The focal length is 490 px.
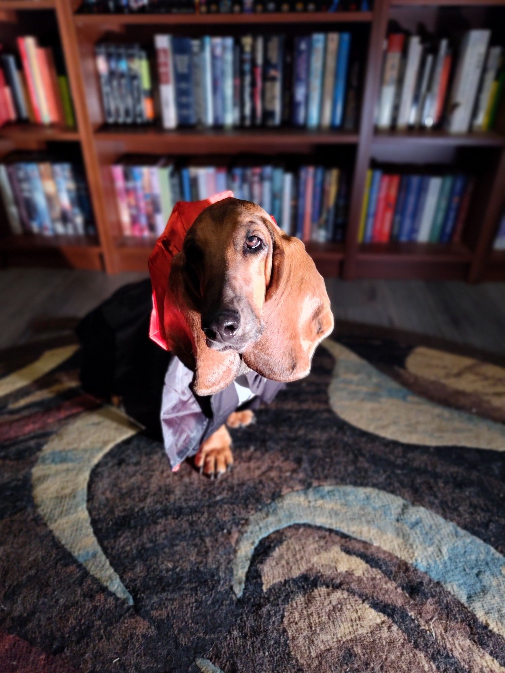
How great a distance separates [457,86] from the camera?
5.44 feet

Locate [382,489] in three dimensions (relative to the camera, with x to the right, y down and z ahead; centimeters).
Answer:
(29, 34, 108)

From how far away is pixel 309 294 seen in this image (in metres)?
0.73

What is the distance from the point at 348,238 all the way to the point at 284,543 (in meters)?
1.23

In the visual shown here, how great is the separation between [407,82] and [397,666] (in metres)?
1.66

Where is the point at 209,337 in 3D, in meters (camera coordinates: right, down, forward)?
(-0.06, 0.00, 0.67)

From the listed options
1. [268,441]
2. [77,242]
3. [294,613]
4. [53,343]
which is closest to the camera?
[294,613]

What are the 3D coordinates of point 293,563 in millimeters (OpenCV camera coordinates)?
(79, 435, 940)

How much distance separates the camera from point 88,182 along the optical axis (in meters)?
1.83

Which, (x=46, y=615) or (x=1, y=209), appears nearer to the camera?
(x=46, y=615)

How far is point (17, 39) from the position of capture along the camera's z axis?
5.81 ft

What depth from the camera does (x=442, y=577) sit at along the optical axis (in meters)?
0.92

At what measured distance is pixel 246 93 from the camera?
1.73 m

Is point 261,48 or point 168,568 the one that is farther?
point 261,48

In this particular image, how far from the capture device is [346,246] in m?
1.89

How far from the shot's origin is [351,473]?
3.67 feet

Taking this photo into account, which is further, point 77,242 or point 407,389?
point 77,242

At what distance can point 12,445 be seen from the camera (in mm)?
1197

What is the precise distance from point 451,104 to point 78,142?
1417mm

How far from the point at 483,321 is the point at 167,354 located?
122 centimetres

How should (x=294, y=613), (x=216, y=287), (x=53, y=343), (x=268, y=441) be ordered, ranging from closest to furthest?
(x=216, y=287) → (x=294, y=613) → (x=268, y=441) → (x=53, y=343)

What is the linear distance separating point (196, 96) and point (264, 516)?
144 centimetres

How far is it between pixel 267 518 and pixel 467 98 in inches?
60.3
